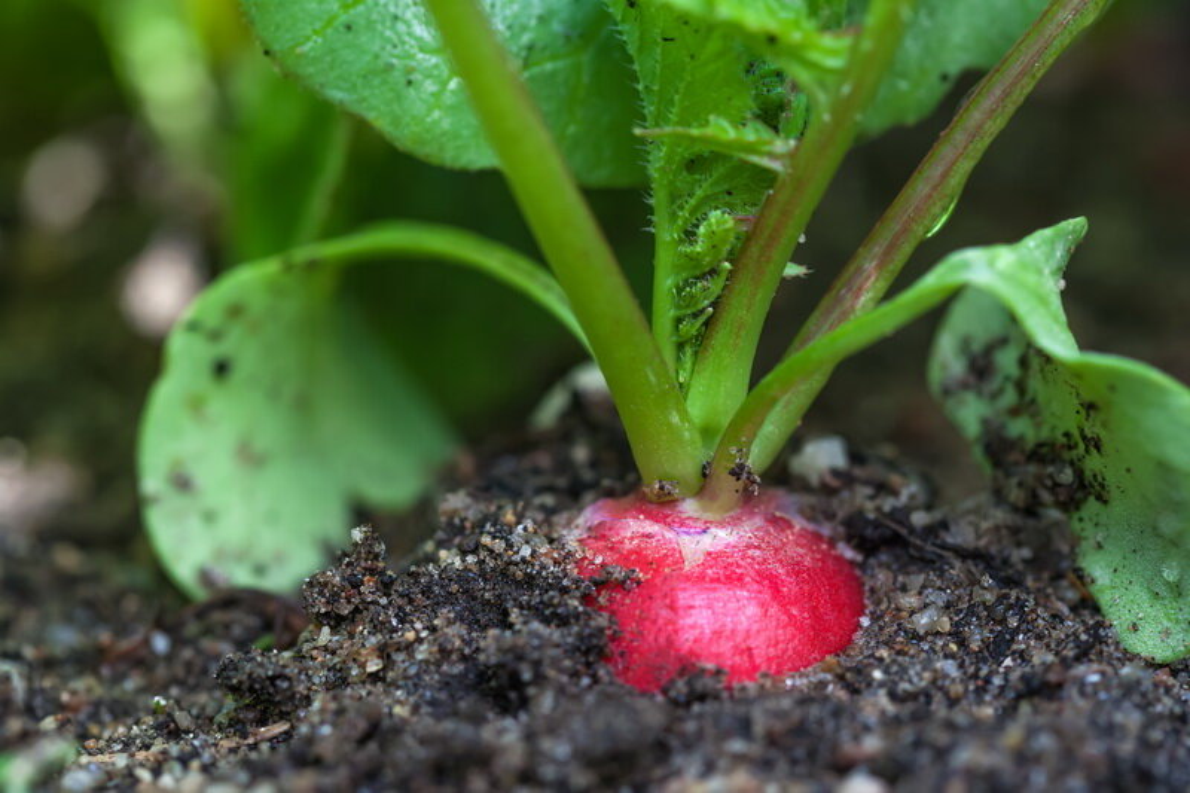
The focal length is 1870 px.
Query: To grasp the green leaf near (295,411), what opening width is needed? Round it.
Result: The green leaf near (295,411): about 0.03 metres.
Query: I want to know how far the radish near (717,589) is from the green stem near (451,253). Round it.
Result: It comes to 0.05 metres.
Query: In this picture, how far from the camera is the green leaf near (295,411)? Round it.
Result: It's roughly 0.21 metres from the lens.
